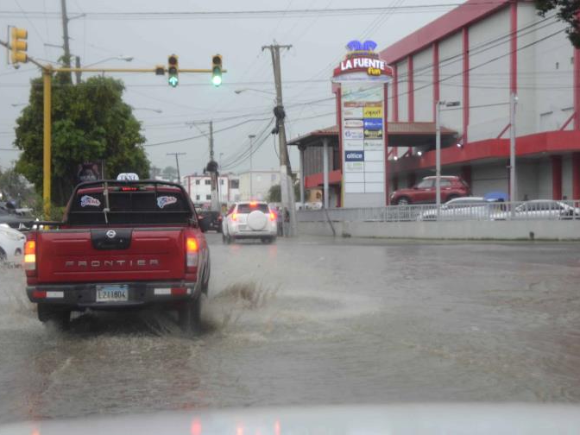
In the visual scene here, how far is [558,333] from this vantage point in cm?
906

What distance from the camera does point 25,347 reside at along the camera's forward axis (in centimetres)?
851

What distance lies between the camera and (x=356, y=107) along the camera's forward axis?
41.1m

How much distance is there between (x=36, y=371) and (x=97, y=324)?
2641mm

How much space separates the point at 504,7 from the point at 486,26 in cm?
282

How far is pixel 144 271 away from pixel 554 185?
4110 cm

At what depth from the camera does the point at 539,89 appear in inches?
1890

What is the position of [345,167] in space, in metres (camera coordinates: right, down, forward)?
(2.93, -2.61, 41.01)

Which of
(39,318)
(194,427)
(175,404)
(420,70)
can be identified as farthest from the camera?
(420,70)

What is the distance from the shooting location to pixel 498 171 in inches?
2019

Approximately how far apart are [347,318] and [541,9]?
9737 mm

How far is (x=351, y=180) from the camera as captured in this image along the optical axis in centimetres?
4138

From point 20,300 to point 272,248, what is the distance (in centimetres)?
1497

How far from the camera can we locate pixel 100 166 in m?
35.9

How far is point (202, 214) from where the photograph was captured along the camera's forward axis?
12850mm

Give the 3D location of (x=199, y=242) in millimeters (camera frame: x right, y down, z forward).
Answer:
(-1050, 297, 9154)

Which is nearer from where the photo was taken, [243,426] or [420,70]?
[243,426]

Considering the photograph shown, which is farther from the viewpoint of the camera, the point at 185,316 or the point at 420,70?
the point at 420,70

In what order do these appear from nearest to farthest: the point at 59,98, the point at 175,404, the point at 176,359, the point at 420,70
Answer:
the point at 175,404 < the point at 176,359 < the point at 59,98 < the point at 420,70

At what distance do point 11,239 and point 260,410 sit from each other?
1570cm

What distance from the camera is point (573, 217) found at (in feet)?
95.6

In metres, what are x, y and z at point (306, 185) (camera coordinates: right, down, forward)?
(1.58, -3.03, 73.24)

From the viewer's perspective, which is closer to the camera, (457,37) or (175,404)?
(175,404)
